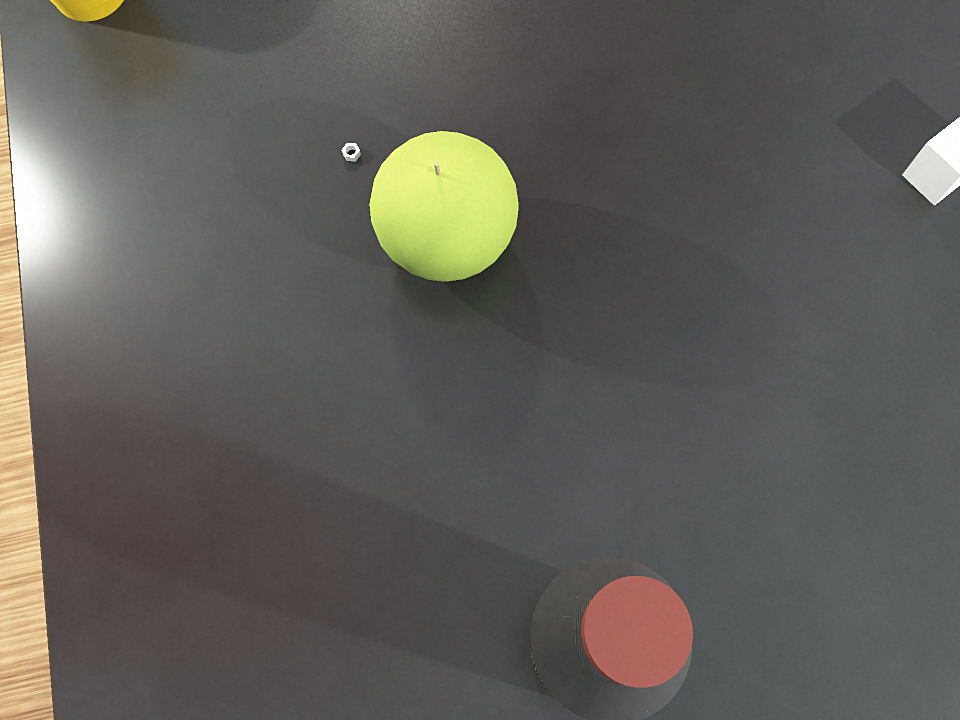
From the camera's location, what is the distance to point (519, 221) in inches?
21.90

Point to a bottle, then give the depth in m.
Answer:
(615, 638), 0.262 m

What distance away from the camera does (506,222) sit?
0.500 meters

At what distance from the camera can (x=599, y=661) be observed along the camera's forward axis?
0.854 feet

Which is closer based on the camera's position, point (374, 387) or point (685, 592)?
point (685, 592)

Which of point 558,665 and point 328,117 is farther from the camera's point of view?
point 328,117

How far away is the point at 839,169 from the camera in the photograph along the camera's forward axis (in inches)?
21.90

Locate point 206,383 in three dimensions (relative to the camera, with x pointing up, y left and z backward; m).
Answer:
(-0.013, 0.155, -0.535)

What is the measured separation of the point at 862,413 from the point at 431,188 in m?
0.262

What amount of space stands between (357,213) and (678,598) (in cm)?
36.0

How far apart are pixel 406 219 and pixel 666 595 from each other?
10.89 inches

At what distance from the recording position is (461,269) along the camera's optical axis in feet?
1.650

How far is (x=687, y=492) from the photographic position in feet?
1.650

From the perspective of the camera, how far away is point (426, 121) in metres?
0.580

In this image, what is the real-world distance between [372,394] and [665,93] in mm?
257

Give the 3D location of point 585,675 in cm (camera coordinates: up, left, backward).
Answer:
(-10.5, -3.5, -31.4)

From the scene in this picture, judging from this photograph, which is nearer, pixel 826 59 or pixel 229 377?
pixel 229 377

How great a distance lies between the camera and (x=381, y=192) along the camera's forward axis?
0.496m
